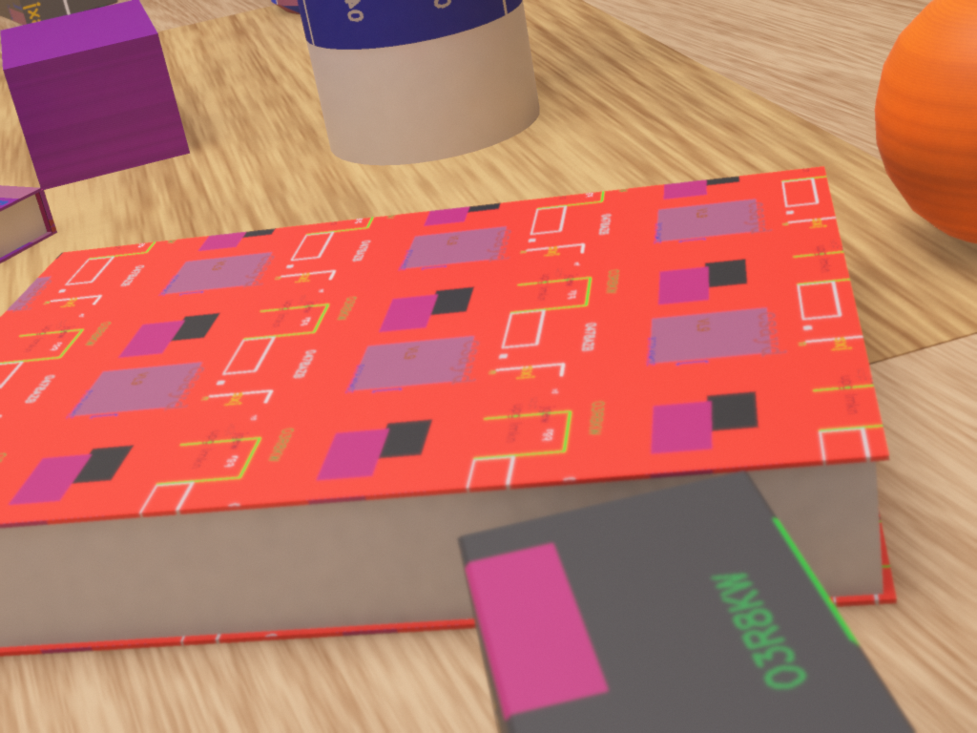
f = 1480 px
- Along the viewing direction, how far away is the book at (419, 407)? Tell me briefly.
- Somewhere near 274 mm.
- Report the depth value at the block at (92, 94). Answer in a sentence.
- I'd say 530 mm.
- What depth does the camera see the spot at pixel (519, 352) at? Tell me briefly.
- 287 mm, roughly.
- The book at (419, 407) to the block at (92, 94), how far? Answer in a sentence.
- I get 305 mm.
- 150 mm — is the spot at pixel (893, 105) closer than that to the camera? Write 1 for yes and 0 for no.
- 0
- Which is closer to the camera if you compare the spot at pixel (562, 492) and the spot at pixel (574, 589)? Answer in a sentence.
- The spot at pixel (574, 589) is closer.
